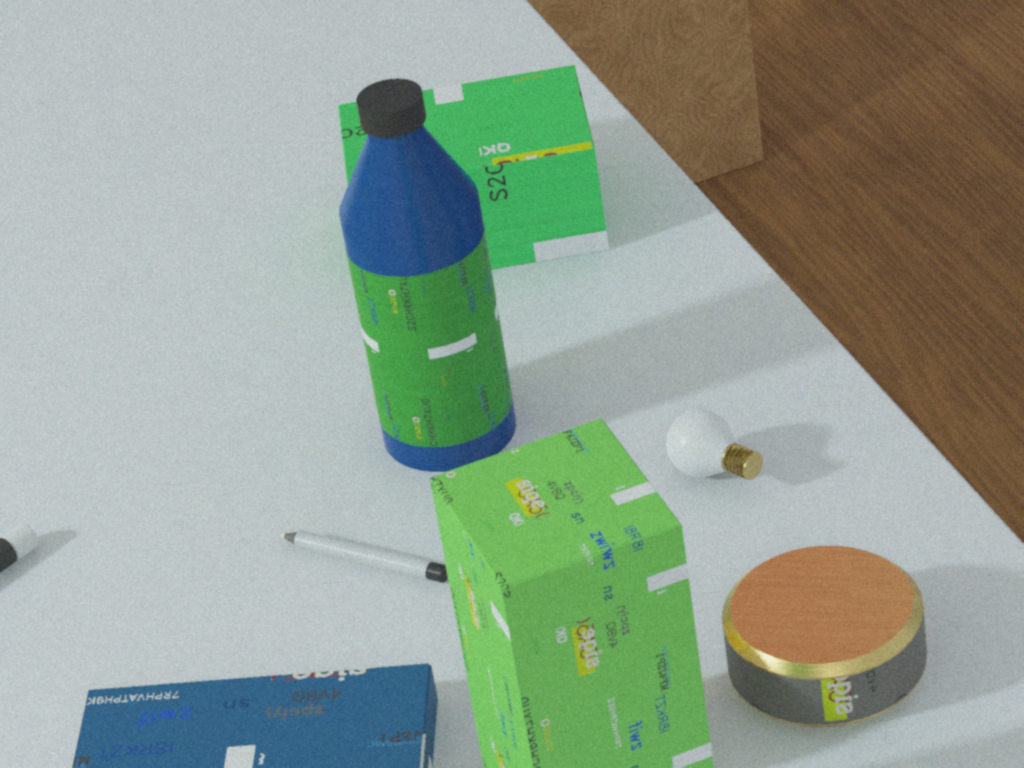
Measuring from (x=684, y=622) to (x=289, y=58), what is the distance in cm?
77.7

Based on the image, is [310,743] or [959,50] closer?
[310,743]

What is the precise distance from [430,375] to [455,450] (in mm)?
45

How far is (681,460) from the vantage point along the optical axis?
1.469m

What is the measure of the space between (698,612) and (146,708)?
244 mm

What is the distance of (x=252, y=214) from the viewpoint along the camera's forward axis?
1.721m

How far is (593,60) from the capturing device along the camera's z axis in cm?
272.5

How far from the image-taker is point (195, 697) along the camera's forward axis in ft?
4.505

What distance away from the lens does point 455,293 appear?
4.786ft

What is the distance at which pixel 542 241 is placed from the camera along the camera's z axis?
163.9 cm

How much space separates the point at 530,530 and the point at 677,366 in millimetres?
432

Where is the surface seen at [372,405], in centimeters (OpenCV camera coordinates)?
(-6.8, 1.1, 156.4)

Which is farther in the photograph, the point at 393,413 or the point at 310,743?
the point at 393,413

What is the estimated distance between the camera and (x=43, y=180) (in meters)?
1.779

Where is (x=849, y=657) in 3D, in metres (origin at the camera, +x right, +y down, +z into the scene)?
(0.139, 0.113, 1.316)

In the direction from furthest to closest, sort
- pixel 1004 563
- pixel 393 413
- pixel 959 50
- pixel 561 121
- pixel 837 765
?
pixel 959 50 > pixel 561 121 > pixel 393 413 > pixel 1004 563 > pixel 837 765

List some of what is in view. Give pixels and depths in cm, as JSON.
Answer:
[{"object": "can", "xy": [825, 636], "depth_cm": 132.9}]

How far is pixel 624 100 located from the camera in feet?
9.048
